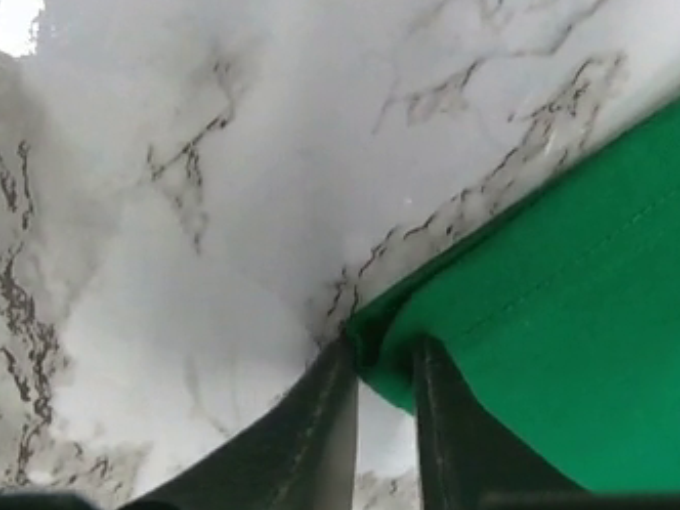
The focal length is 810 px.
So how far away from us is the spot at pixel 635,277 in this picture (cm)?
Approx. 14 cm.

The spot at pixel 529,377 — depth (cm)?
Approx. 15 cm.

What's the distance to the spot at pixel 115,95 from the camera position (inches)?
Approx. 5 in.

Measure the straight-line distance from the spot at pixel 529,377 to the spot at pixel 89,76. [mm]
Approx. 92 mm.

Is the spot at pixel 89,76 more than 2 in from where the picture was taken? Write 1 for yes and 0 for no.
1

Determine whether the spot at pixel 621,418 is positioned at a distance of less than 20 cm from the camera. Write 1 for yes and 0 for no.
1

